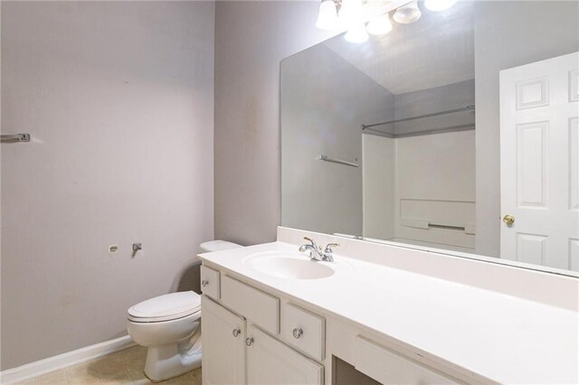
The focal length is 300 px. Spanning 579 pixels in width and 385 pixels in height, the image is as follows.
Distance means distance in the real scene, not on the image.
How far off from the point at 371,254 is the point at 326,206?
0.41 meters

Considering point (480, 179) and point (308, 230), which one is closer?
point (480, 179)

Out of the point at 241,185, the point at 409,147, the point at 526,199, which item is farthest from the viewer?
the point at 241,185

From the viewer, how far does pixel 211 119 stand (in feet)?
7.87

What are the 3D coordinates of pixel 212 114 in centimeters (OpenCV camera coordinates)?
(-63, -63, 240)

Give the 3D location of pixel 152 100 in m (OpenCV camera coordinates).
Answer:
(-0.97, -0.65, 2.10)

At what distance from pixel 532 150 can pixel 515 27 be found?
404mm

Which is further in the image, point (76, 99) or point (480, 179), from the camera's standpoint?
point (76, 99)

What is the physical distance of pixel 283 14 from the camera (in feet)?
5.82

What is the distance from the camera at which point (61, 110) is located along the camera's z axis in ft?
5.82

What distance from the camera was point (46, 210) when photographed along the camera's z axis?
5.73 feet

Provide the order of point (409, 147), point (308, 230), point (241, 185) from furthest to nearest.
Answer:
point (241, 185), point (308, 230), point (409, 147)

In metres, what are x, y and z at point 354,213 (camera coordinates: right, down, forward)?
(0.32, 0.11, 1.47)

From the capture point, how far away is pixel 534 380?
52cm

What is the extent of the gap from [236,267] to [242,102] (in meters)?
1.29

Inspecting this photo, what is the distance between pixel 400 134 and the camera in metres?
1.27

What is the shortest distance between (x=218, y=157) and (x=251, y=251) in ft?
3.62

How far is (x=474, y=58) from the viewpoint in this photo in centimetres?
105

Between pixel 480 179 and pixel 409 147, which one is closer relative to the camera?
pixel 480 179

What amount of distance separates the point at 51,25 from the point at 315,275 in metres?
2.07

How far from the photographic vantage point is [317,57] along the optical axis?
1.62 m

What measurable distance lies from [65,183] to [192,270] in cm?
104

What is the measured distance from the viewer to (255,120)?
199 cm
